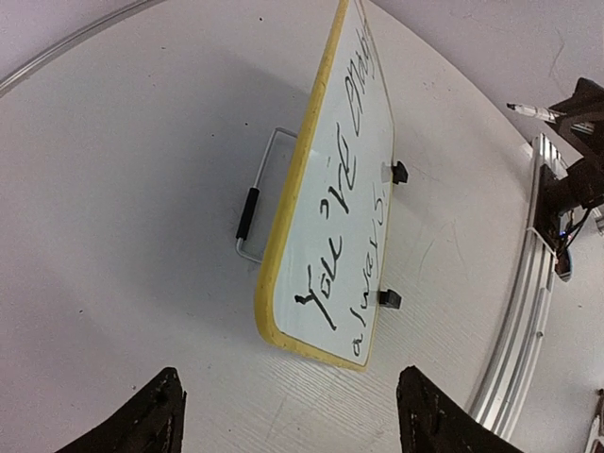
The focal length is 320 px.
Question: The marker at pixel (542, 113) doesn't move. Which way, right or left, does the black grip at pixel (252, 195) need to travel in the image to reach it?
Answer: right

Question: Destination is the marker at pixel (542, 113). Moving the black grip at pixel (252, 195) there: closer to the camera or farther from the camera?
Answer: closer

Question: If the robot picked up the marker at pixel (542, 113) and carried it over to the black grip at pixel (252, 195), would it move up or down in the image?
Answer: down

